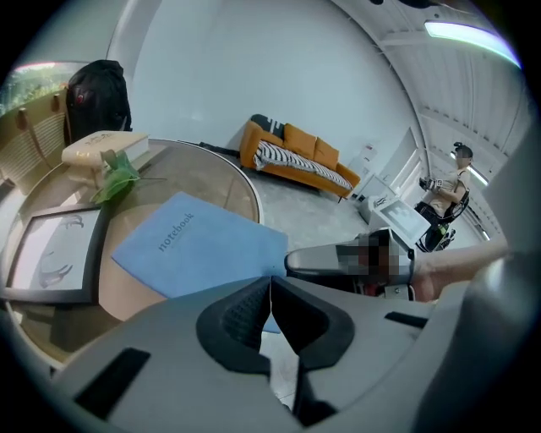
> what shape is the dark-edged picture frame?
the picture frame is rectangular.
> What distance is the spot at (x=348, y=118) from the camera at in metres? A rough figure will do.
1.6 metres.
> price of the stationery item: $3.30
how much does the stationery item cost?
it costs $3.30.
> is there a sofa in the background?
yes, there is
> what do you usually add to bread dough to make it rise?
yeast
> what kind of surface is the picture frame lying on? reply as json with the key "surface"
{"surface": "round table"}
